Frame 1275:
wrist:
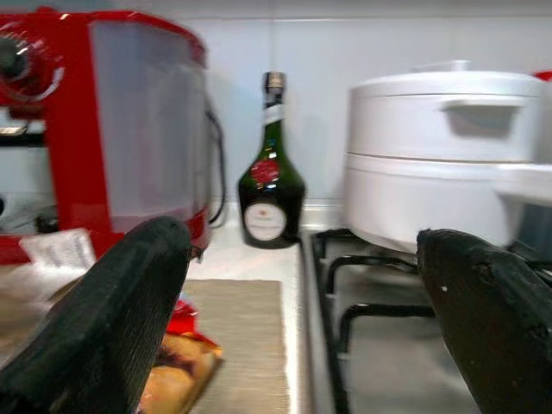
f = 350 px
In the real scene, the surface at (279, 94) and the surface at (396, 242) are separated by 9.8 in, point to point.
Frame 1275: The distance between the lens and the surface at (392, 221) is 13.6 in.
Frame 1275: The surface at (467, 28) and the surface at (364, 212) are 14.1 in apart.
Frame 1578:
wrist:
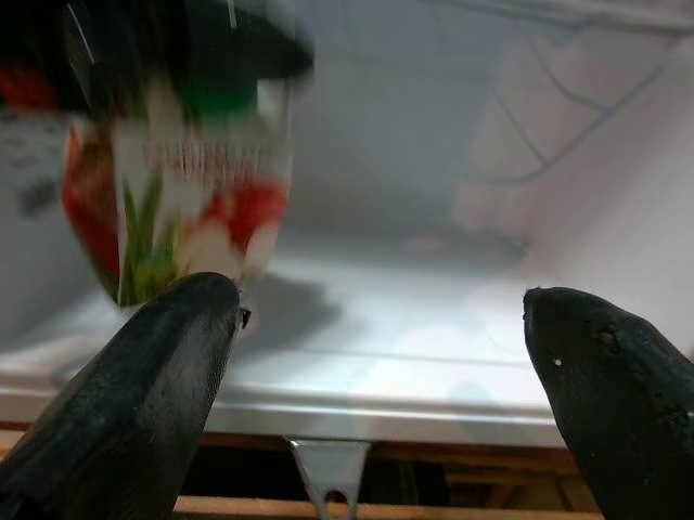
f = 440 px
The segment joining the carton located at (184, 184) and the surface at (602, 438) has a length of 5.3 in.
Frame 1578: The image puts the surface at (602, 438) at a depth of 2.9 in.
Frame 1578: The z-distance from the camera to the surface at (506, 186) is 14.4 in.
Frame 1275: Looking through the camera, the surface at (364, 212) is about 14.7 in away.
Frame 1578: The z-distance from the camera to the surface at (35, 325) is 8.2 in.
